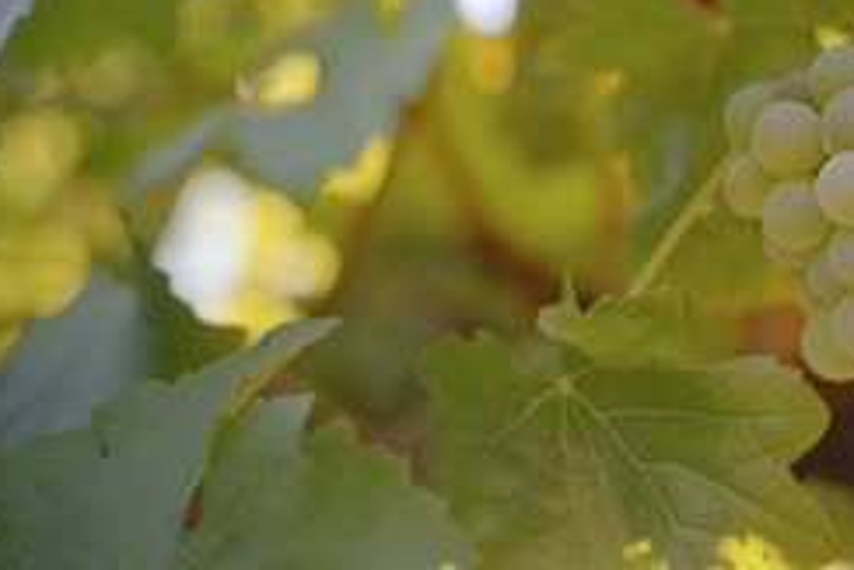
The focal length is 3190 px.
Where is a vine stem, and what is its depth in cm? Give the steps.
Pixel: (677, 232)
Opposite edges: (631, 295), (726, 159)
Size in pixels = √((726 − 631)² + (295 − 159)²) = 166 px
Physical size ≈ 3.6 cm
Depth = focal length × physical size ÷ size in pixels = 3190 × 3.6 ÷ 166 = 69.2 cm
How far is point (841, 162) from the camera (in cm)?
61.5
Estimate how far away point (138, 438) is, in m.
0.65
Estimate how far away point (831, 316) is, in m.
0.62
